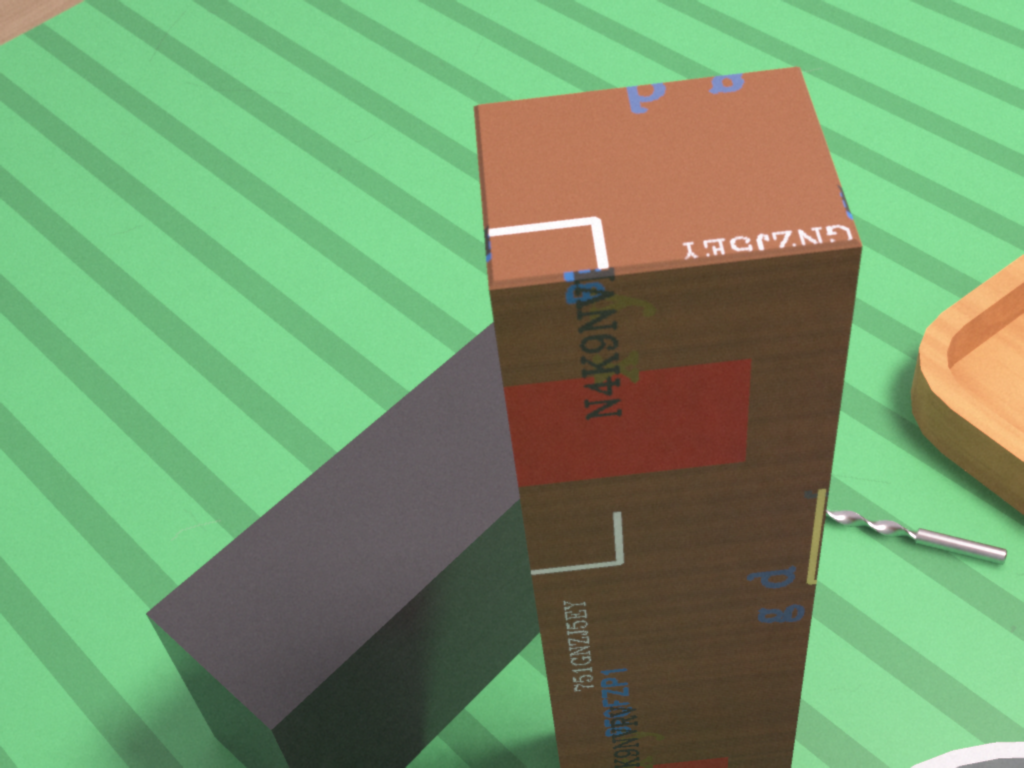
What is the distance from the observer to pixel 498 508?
1.073 ft

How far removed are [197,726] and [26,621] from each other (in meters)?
0.066

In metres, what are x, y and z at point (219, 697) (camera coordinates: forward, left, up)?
(0.316, 0.068, -0.073)

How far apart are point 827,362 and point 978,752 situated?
0.098 m

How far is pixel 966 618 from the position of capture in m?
0.366

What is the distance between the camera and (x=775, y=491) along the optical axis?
0.710 ft

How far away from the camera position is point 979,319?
1.351 ft

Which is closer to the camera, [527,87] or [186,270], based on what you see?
[186,270]

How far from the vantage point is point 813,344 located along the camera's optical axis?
0.191 m

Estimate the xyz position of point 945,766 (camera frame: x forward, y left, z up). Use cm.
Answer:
(24.8, -7.9, -6.9)

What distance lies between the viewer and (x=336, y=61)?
21.99 inches

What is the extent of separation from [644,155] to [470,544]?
5.88 inches

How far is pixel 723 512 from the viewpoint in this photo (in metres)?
0.220

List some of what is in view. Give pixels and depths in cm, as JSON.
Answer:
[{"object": "block", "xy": [367, 588], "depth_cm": 31.6}]

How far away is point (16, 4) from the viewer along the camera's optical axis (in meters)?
2.367

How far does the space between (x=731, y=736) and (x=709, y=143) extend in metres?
0.138

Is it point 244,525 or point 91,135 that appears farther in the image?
point 91,135
